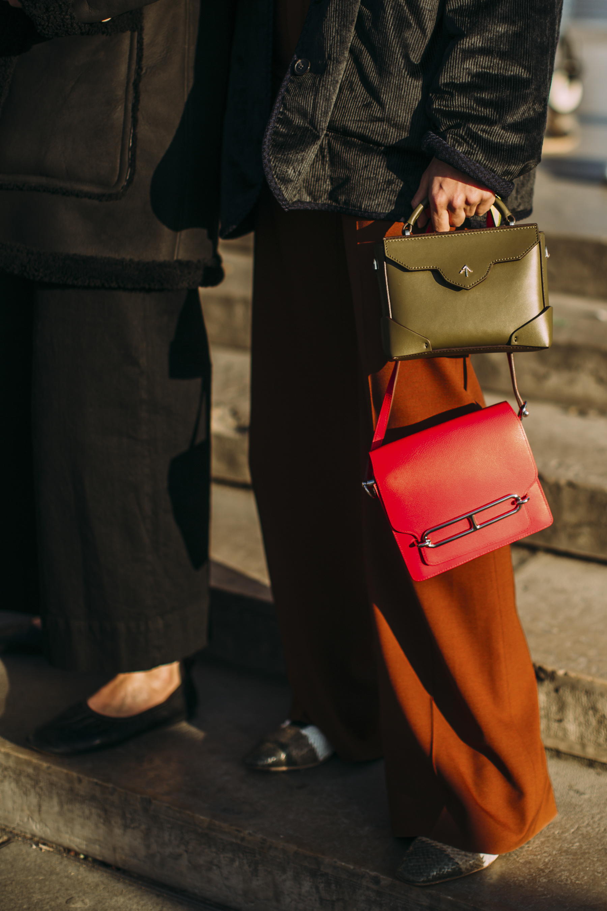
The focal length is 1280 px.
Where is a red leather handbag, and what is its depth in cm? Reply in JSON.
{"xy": [458, 487], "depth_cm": 150.6}
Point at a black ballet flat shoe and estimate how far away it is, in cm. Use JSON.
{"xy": [106, 728], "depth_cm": 186.9}
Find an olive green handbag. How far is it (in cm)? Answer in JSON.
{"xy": [464, 291], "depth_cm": 146.0}
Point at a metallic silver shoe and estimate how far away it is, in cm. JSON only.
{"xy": [439, 863], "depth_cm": 157.4}
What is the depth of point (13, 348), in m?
1.836
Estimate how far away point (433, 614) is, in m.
1.537
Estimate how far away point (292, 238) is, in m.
1.645
